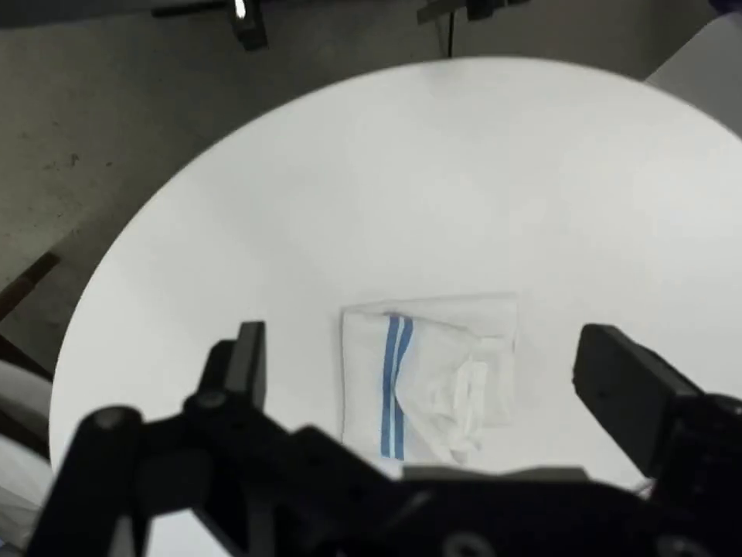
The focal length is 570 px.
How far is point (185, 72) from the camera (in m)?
1.230
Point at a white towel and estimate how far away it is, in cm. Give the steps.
Pixel: (365, 371)
Endpoints: (342, 385), (512, 385)
Span in pixels = 512 − 342 = 170 px
Physical span ≈ 18.9 cm
Depth = focal length × physical span ÷ span in pixels = 570 × 18.9 ÷ 170 = 63.4 cm
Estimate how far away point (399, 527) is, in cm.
7.7
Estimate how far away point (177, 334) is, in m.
0.600
